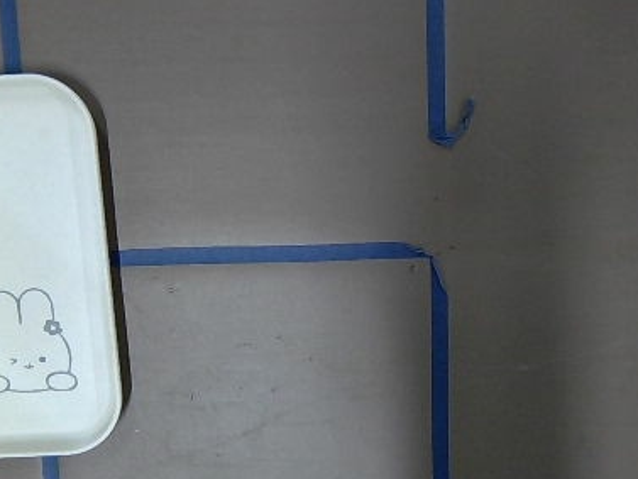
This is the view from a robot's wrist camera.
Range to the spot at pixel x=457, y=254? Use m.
0.46m, roughly.
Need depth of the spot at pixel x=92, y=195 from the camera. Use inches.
18in or so.
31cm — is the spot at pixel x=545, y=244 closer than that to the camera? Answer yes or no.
no
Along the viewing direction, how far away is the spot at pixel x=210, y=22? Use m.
About 0.45m from the camera.
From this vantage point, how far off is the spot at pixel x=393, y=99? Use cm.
Close to 45cm.
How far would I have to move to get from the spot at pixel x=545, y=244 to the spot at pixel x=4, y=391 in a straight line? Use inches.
Estimated: 13in.
